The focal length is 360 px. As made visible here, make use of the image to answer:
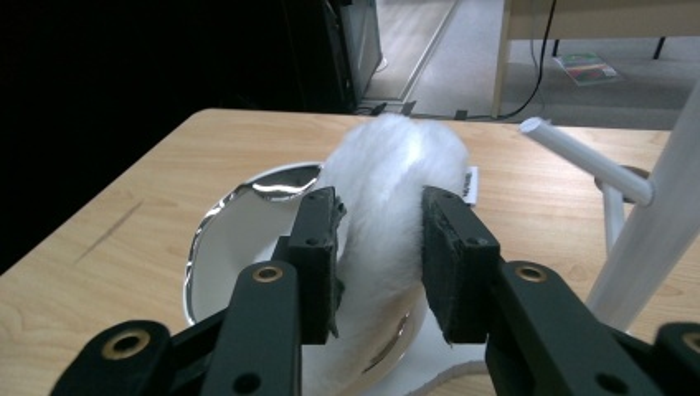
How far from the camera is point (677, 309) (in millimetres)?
225

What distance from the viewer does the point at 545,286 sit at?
0.065 m

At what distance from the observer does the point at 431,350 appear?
22.2 centimetres

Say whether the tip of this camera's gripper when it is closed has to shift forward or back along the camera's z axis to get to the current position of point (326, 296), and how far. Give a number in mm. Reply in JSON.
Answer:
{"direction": "back", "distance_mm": 36}

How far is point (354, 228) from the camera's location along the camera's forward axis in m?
0.101

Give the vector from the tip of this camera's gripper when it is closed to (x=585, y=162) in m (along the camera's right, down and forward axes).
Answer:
(0.072, -0.019, 0.010)

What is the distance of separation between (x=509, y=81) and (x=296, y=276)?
1863 mm

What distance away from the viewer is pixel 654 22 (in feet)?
3.678

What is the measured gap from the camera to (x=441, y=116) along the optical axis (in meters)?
1.582

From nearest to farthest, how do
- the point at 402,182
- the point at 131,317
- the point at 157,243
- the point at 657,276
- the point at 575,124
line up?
the point at 402,182 → the point at 657,276 → the point at 131,317 → the point at 157,243 → the point at 575,124

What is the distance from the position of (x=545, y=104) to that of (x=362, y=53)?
84.5 cm

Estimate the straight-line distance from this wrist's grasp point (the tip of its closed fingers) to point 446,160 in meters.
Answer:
0.029

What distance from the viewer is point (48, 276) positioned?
1.141 ft

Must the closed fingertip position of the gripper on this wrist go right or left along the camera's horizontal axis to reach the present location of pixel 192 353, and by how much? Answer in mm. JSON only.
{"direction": "left", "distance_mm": 37}

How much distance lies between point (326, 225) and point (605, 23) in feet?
4.842

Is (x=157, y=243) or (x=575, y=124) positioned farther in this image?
(x=575, y=124)

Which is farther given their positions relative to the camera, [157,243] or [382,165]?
[157,243]

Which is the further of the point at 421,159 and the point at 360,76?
the point at 360,76

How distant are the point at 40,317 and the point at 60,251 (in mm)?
83

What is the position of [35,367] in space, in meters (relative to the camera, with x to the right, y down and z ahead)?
(-0.243, 0.132, 0.277)

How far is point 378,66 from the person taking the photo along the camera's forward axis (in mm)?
2063

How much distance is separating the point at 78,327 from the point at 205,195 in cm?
16.4

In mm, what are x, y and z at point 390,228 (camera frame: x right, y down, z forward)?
(11, 8, 96)

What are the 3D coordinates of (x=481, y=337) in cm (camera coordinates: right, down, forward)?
(2.9, 3.1, 7.9)

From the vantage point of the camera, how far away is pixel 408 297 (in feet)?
0.342

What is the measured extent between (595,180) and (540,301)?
1.033 ft

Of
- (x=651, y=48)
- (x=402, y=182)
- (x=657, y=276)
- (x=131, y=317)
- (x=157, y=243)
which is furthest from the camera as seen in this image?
(x=651, y=48)
